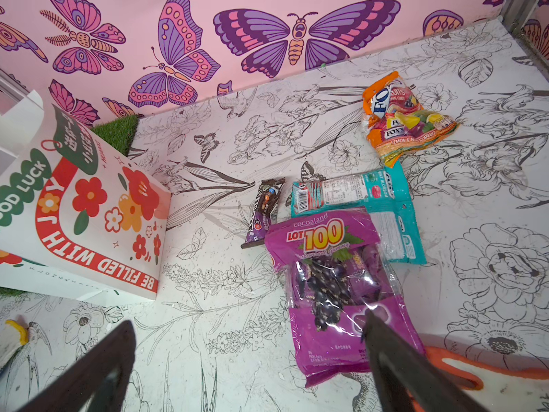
The real-world distance between pixel (31, 61) and pixel (244, 233) is approximately 734 mm.
Looking through the camera, pixel (467, 181) is about 357 mm away.
Seen from the camera, pixel (458, 18) lies at a depth of 514 mm.
The additional distance from the camera to pixel (31, 61), beyond pixel (244, 233), is 141 mm.
In this image, the depth of pixel (157, 383) is roughly 326 mm.
Measured point to point, pixel (458, 18) and pixel (39, 182) are 764 mm apart.
Looking at pixel (509, 88) and pixel (39, 182), what sits nearer the lens is pixel (39, 182).
